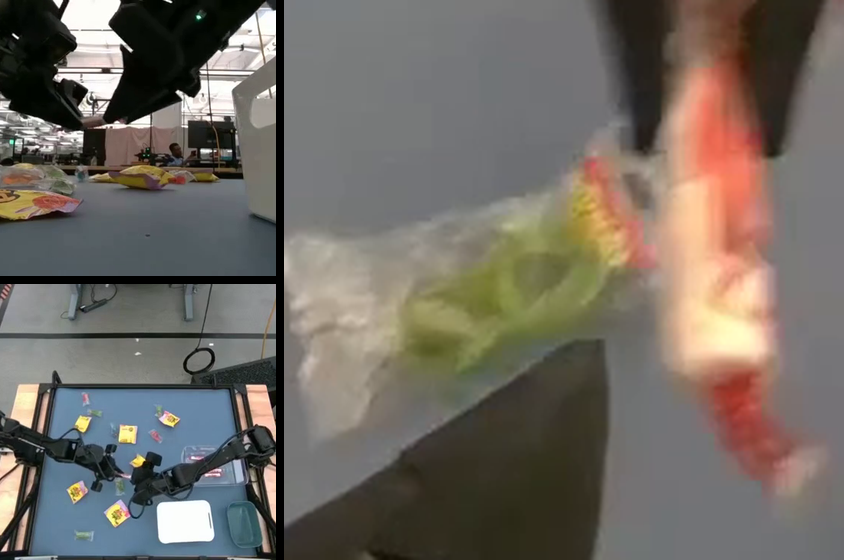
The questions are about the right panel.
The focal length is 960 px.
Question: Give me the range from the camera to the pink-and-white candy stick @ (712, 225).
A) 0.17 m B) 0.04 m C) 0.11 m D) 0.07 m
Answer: C) 0.11 m

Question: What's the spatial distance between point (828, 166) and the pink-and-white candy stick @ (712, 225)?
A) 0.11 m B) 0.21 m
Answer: A) 0.11 m

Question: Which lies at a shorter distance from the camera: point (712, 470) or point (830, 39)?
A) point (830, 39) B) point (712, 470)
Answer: B) point (712, 470)

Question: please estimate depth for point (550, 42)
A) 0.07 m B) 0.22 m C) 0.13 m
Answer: B) 0.22 m

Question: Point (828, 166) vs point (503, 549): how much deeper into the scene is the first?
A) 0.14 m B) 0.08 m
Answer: A) 0.14 m

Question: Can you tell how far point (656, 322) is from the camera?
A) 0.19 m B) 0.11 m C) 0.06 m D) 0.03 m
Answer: A) 0.19 m

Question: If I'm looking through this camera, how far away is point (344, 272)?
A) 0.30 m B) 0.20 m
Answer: B) 0.20 m

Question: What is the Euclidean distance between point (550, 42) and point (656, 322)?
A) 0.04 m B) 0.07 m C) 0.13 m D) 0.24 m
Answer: B) 0.07 m

